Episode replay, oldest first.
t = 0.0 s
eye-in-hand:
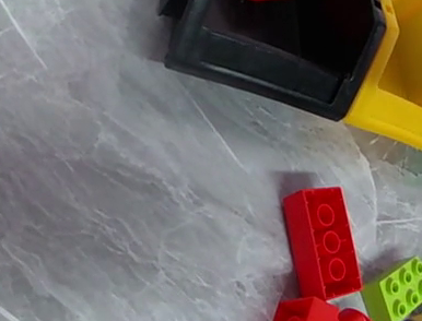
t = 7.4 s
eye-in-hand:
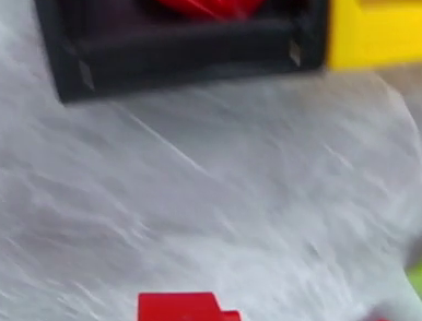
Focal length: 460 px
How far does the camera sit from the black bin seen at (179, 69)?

19.1 cm from the camera.

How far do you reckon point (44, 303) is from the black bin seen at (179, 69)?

Around 12.5 cm, point to point.

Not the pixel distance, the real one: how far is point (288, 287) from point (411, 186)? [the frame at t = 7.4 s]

I'd say 8.1 cm.

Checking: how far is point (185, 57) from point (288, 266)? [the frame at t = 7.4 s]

Straight line: 10.6 cm.

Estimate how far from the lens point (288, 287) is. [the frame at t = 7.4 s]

It's 20.8 cm away.

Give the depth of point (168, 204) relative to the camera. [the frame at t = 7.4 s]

The depth is 21.3 cm.

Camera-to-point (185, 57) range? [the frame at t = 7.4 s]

The camera is 18.8 cm from point (185, 57).

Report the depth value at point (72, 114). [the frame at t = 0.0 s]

Approximately 22.8 cm.

